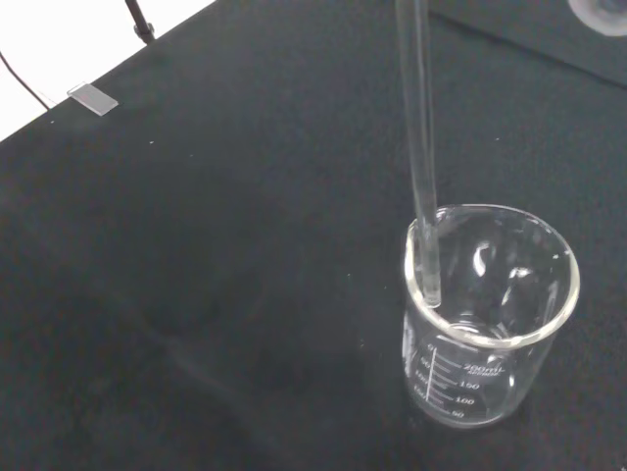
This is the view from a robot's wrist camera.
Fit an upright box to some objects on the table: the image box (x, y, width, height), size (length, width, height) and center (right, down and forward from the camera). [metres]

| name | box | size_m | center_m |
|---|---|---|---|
| clear glass beaker | [403, 205, 177, 223] | [0.067, 0.065, 0.098] | [0.075, 0.044, 0.281] |

